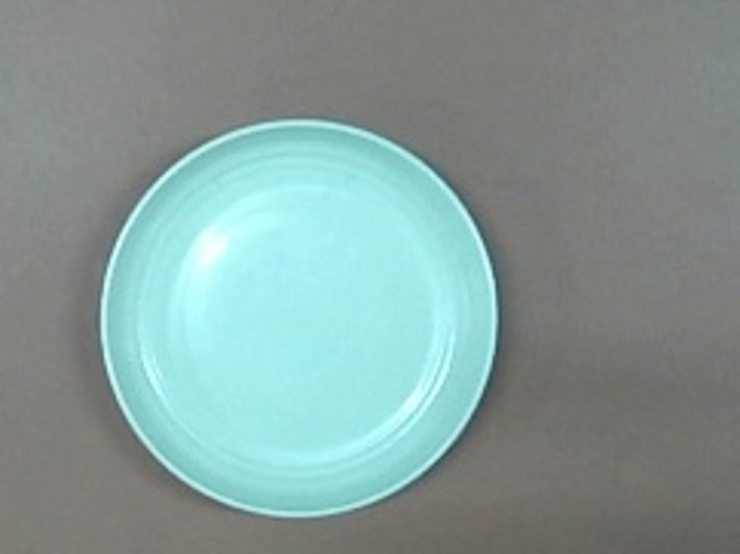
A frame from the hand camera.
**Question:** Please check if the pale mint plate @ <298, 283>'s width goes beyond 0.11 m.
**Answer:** Yes

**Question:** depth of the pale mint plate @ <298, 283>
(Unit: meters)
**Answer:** 0.611 m

